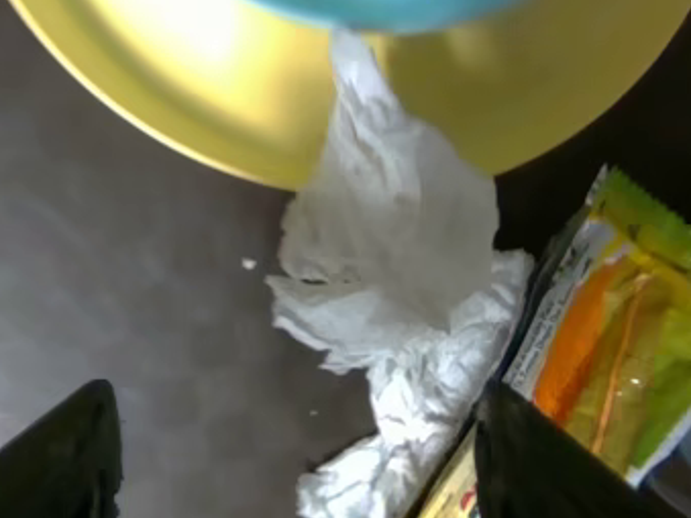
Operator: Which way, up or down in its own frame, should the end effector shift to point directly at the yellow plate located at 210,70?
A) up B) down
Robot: A
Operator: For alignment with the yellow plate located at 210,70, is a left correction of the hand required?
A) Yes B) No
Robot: A
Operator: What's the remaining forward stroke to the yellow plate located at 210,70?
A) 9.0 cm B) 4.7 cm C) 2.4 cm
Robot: A
